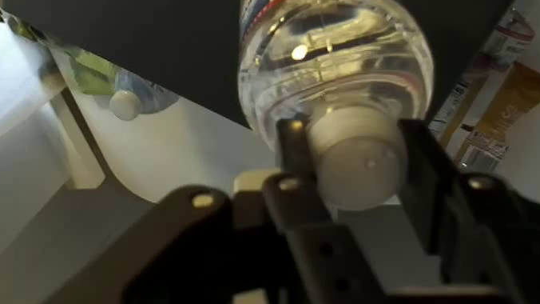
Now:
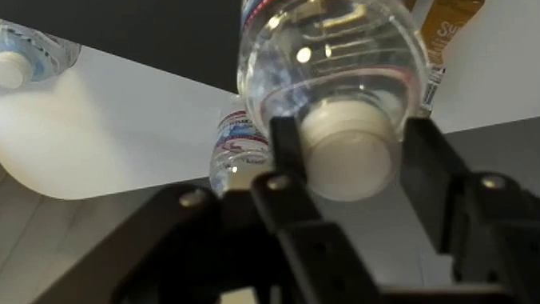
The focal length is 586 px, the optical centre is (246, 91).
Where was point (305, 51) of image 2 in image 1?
moved
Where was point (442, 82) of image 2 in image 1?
[505, 159]
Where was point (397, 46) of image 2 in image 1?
moved
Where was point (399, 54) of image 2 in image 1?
moved
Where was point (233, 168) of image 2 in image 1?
hidden
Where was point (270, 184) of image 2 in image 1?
on the gripper
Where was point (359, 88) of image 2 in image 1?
moved
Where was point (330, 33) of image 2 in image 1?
moved
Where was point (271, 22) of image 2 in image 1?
moved
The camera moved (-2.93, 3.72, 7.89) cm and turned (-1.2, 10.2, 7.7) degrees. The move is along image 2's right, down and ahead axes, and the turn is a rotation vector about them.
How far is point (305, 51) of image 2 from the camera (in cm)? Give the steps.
Match in image 1: it moved, so can't triangulate
Depth ≈ 18.9 cm
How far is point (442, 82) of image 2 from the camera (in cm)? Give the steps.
Match in image 1: (505, 159)
Lens distortion: small
Corrected for the turn = (505, 159) rotated by (1.2, -10.2, -7.7) degrees = (394, 117)
Disparity in x = 394 − 442 = -48 px
Pixels from centre = 394 − 246 = 148 px
Depth = (focal length × move right − pixels from centre × move ahead) ÷ disparity = (586 × (-2.93) − 148 × 7.89) ÷ (-48) = (-1716.98 − 1167.72) ÷ (-48) = -2884.7 ÷ (-48) = 60.1 cm
